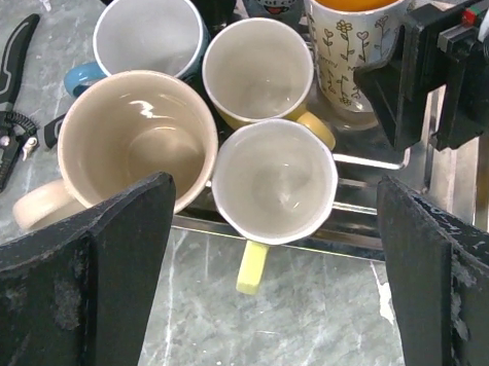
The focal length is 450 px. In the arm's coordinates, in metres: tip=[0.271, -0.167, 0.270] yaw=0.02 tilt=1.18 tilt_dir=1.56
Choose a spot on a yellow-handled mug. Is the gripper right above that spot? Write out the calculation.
Yellow-handled mug: pixel (276, 177)
Going straight down, the gripper lands at: (269, 221)
Offset right in the image: about 0.004 m
Offset up in the image: about 0.031 m
Image right, in the arm's axes = (cos(yaw), sin(yaw)) = (cos(0.02), sin(0.02)) = (1.000, 0.020)
Image up, in the arm's axes = (-sin(yaw), cos(yaw)) = (-0.020, 1.000)
Move = offset right * image right + offset up * image up = 0.004 * (1.000, 0.020) + 0.031 * (-0.020, 1.000) = (0.003, 0.031) m
Target = tip + move = (0.271, -0.167) + (0.003, 0.031) = (0.274, -0.136) m
Distance to move = sqrt(0.003^2 + 0.031^2) = 0.031 m
Lined up (within 0.02 m)? 0.031 >= 0.02, so no
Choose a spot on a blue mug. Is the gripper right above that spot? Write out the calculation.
Blue mug: pixel (149, 31)
Going straight down, the gripper lands at: (269, 221)
Offset right in the image: about -0.099 m
Offset up in the image: about 0.150 m
Image right, in the arm's axes = (cos(yaw), sin(yaw)) = (cos(0.02), sin(0.02)) = (1.000, 0.020)
Image up, in the arm's axes = (-sin(yaw), cos(yaw)) = (-0.020, 1.000)
Move = offset right * image right + offset up * image up = -0.099 * (1.000, 0.020) + 0.150 * (-0.020, 1.000) = (-0.102, 0.148) m
Target = tip + move = (0.271, -0.167) + (-0.102, 0.148) = (0.169, -0.019) m
Distance to move = sqrt((-0.102)^2 + 0.148^2) = 0.180 m
Lined up (within 0.02 m)? 0.180 >= 0.02, so no
